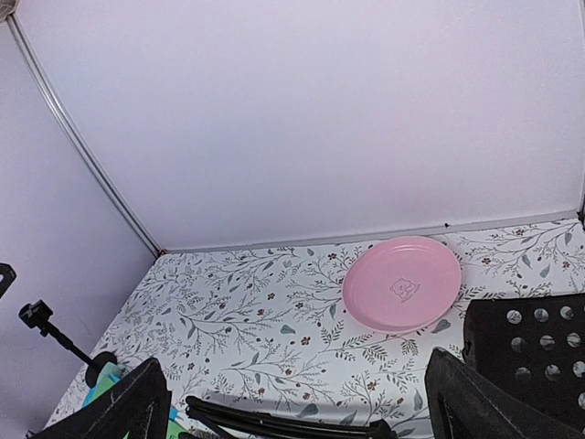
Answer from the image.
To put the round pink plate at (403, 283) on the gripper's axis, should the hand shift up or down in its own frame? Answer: down
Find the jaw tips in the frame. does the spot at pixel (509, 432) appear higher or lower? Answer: lower
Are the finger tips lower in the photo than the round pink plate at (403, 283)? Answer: yes
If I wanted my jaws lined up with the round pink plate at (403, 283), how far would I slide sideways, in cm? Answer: 18.2 right
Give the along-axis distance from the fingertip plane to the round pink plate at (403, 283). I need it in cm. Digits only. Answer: 33.1
